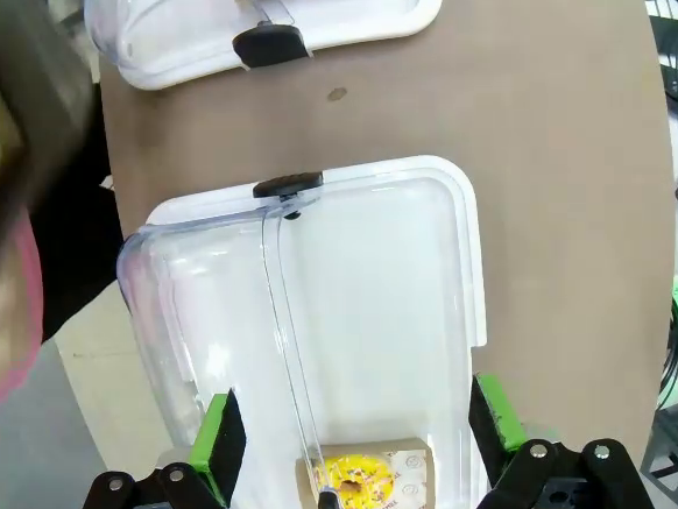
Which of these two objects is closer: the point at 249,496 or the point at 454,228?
the point at 454,228

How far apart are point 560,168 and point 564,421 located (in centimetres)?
28.8

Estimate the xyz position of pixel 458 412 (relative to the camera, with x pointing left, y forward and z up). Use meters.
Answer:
(-0.126, 0.412, -0.167)

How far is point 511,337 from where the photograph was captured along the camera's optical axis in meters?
0.40

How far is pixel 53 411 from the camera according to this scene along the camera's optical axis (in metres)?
1.54

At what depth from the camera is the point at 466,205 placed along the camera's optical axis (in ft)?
1.15

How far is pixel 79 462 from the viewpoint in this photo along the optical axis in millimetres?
1590

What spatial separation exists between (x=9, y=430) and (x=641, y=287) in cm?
256.6

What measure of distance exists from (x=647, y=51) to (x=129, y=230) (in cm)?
58.4

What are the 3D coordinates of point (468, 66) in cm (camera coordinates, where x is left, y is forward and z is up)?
(-11.8, 34.8, 17.2)

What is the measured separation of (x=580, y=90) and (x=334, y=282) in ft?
1.01

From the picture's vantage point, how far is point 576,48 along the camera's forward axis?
33.6cm

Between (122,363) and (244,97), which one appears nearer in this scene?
(244,97)

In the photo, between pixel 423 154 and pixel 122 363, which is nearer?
pixel 423 154

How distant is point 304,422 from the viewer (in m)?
0.43

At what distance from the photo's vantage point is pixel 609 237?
0.37 metres

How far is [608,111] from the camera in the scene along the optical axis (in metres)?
0.35

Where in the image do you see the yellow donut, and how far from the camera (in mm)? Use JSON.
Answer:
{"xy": [361, 481], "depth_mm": 403}
